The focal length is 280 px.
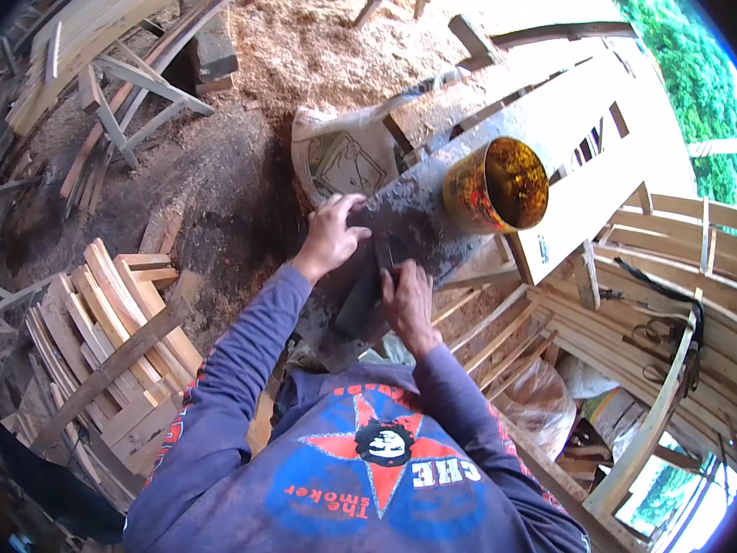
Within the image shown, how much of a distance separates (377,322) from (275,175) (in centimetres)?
106.6

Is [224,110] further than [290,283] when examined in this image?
Yes

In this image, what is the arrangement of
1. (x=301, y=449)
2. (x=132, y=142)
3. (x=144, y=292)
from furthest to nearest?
1. (x=132, y=142)
2. (x=144, y=292)
3. (x=301, y=449)

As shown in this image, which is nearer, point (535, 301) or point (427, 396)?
point (427, 396)

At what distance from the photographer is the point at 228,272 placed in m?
1.243

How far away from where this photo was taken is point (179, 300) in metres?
0.659

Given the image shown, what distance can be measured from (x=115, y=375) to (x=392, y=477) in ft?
3.065

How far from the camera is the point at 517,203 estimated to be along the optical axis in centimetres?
50.8

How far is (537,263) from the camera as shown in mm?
641

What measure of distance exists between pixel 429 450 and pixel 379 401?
0.125 m

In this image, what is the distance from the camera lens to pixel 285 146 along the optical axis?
123.9cm

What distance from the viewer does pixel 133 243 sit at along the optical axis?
1059 millimetres

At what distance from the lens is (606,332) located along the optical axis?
1.059 meters

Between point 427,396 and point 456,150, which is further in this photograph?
point 456,150

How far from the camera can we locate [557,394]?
145.7 centimetres

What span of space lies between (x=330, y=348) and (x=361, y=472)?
285 millimetres

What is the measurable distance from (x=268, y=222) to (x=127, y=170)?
2.884ft

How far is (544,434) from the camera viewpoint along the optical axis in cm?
139.4

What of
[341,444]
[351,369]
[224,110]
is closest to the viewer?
[341,444]

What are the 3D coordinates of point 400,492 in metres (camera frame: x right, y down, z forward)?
(0.034, 0.208, 0.213)

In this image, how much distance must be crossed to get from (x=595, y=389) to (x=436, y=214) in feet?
6.081

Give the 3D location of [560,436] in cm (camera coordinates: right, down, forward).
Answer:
(134.3, 108.8, 138.7)

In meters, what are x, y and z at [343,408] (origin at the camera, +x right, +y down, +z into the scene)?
(-0.033, 0.176, 0.349)
